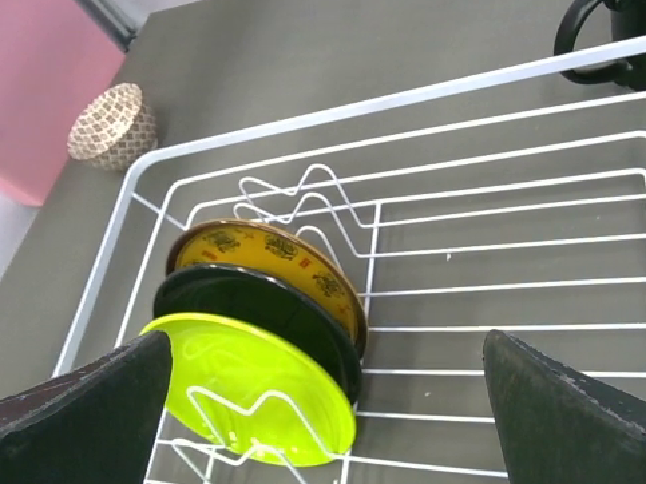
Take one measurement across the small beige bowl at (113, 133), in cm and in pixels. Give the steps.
Real span: about 10.3 cm
Opposite edges: (76, 159), (148, 105)
Span in pixels = sqrt((148 - 76)^2 + (159 - 105)^2) = 90 px
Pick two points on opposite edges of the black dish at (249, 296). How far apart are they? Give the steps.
Real span: about 12.9 cm
Opposite edges: (168, 277), (359, 360)
Span in pixels = sqrt((359 - 168)^2 + (360 - 277)^2) = 208 px
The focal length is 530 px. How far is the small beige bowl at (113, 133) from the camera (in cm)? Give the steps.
Depth = focal length * real span / span in pixels = 530 * 10.3 / 90 = 60.7 cm
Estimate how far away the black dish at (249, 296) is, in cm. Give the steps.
Depth = focal length * real span / span in pixels = 530 * 12.9 / 208 = 32.9 cm
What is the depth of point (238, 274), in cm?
30.2
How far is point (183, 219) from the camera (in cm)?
55.7
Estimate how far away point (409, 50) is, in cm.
52.6
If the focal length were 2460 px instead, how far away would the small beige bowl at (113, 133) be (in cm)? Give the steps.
Depth = focal length * real span / span in pixels = 2460 * 10.3 / 90 = 281.5 cm
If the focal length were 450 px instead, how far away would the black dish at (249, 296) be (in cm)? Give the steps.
Depth = focal length * real span / span in pixels = 450 * 12.9 / 208 = 27.9 cm
